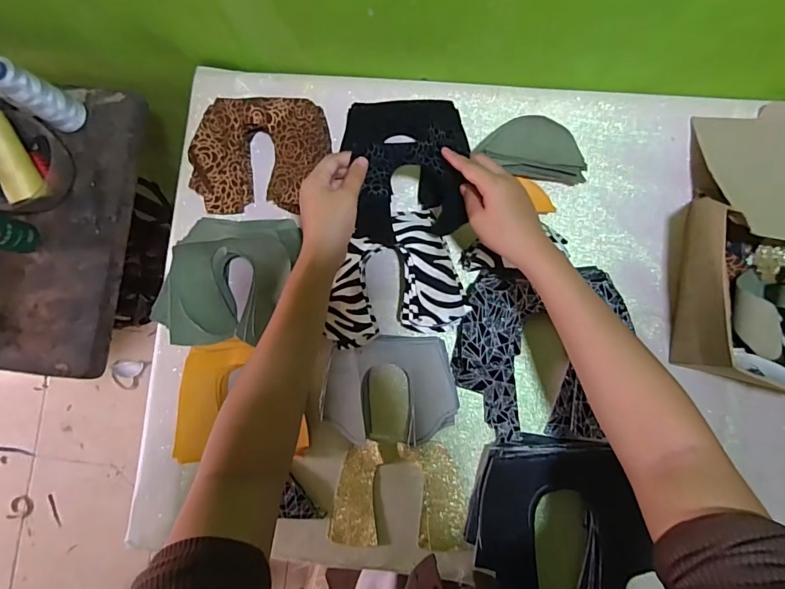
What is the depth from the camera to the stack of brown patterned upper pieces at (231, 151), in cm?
54.6
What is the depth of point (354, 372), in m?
0.508
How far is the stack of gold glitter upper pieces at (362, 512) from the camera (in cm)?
51.6
